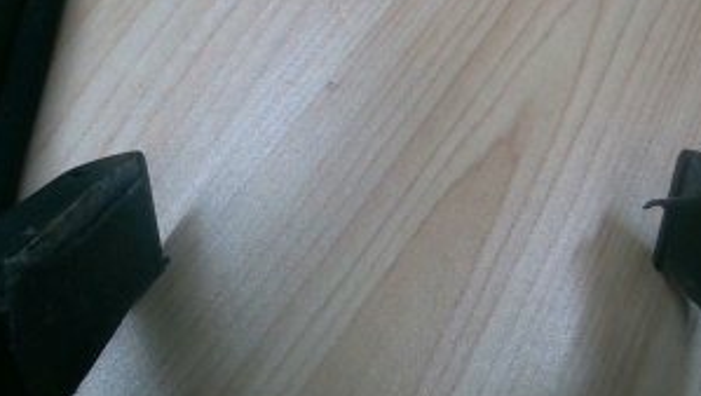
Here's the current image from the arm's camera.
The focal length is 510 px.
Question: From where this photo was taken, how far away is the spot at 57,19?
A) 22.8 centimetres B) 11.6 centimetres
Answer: B

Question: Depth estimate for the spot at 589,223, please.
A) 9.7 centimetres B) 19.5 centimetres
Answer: A

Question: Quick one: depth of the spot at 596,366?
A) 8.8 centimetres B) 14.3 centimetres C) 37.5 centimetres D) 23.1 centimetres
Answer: A

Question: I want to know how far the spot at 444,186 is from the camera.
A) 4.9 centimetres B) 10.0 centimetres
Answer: B

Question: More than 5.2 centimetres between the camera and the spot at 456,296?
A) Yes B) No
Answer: A

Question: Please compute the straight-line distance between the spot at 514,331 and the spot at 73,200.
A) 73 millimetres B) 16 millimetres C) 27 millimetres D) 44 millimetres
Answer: A

